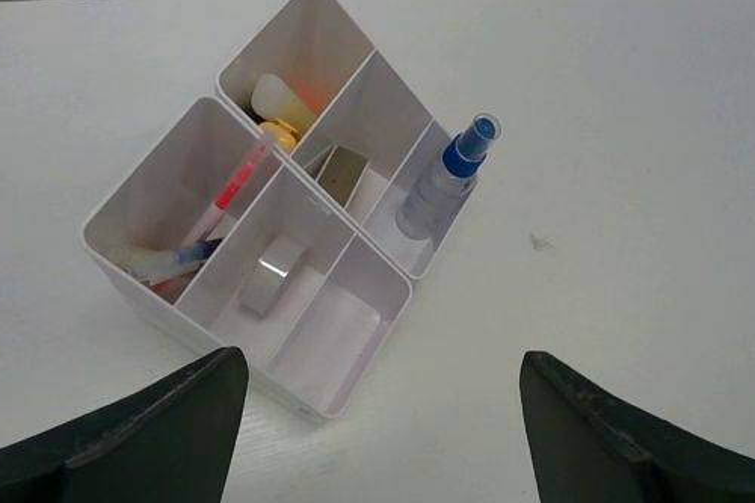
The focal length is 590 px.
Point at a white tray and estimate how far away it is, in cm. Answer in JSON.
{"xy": [314, 345], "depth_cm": 39.8}
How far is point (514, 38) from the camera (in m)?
0.522
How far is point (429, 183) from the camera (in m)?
0.372
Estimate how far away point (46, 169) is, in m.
0.383
